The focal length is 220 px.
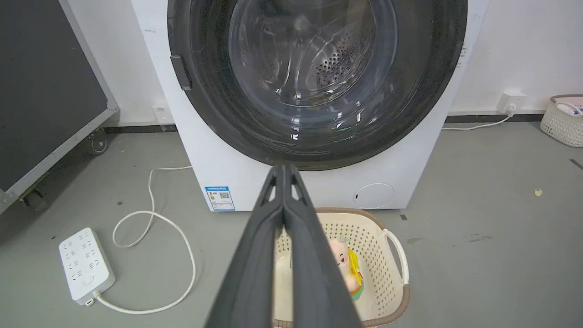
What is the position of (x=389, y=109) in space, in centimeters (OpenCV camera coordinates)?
(19.5, -9.7, 42.8)

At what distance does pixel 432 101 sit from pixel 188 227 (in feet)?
2.363

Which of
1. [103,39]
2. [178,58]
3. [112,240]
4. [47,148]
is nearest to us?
[178,58]

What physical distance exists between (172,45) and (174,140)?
81.3 centimetres

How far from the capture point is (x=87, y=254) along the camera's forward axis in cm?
60.6

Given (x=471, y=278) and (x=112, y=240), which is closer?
(x=471, y=278)

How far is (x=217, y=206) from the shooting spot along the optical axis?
0.676m

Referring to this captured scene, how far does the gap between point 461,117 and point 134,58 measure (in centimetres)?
152.2

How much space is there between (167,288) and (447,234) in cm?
77.3

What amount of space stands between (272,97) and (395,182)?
0.394 m

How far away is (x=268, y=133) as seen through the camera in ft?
1.589

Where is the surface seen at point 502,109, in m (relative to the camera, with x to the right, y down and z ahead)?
(1.002, -0.235, 0.995)

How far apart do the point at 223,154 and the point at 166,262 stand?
349 mm

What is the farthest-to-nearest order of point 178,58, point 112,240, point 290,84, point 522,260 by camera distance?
point 112,240, point 522,260, point 290,84, point 178,58

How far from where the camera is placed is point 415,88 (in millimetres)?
398

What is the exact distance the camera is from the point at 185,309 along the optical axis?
511mm

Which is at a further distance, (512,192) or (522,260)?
(512,192)

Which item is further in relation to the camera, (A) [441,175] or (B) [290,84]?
(A) [441,175]

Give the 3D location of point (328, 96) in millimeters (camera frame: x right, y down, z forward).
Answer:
(85, -137, 484)

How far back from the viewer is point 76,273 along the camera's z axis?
22.09 inches

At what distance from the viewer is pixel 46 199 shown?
32.47 inches

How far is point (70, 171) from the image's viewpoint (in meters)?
0.960

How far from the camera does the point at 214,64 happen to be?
411 mm
